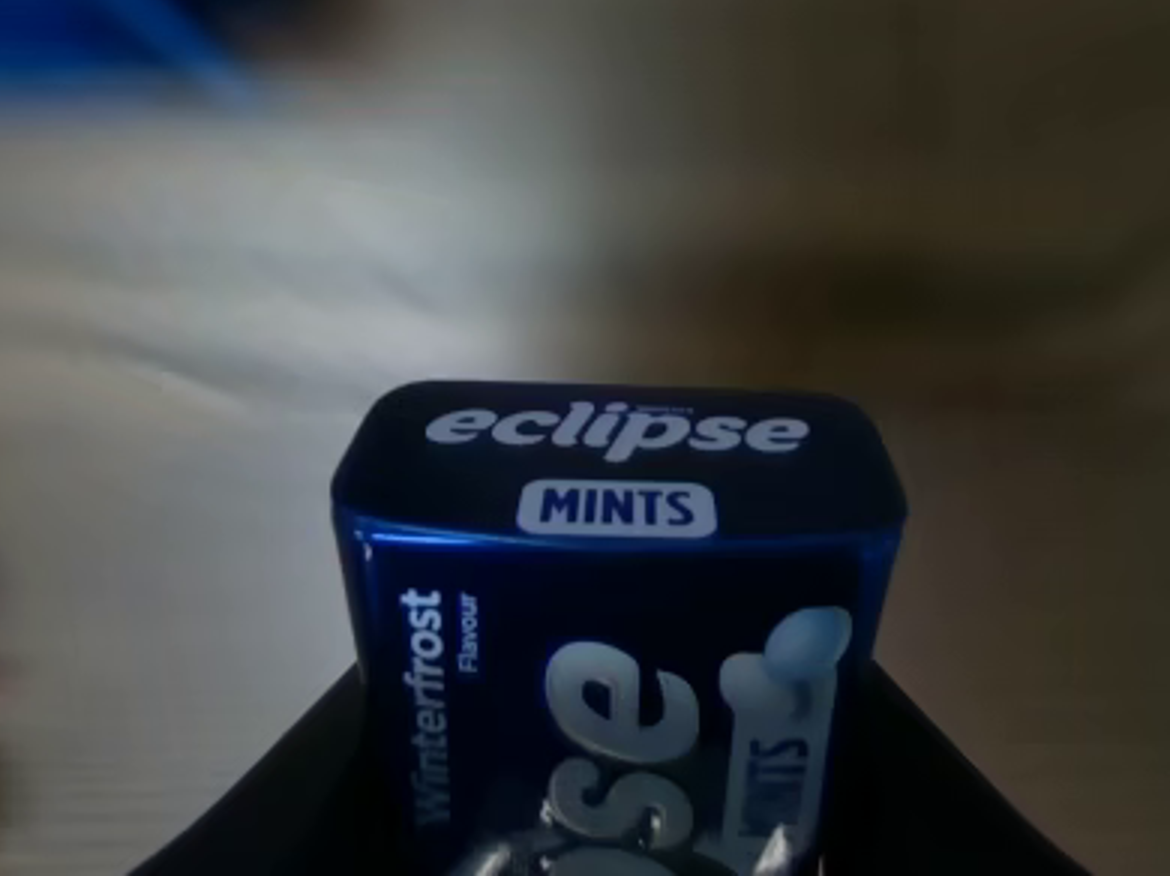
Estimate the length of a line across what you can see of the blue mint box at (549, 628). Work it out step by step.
Physical size ≈ 3.7 cm
Endpoints: (355, 628), (874, 628)
Size in pixels = 874 − 355 = 519 px
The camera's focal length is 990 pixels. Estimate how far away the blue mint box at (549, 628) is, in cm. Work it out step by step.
Depth = focal length × physical size / size in pixels = 990 × 3.7 / 519 = 7.1 cm
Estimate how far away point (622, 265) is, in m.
0.175
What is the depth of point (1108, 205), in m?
0.173
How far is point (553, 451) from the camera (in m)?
0.073
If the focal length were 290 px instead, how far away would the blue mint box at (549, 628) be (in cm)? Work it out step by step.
Depth = focal length × physical size / size in pixels = 290 × 3.7 / 519 = 2.1 cm
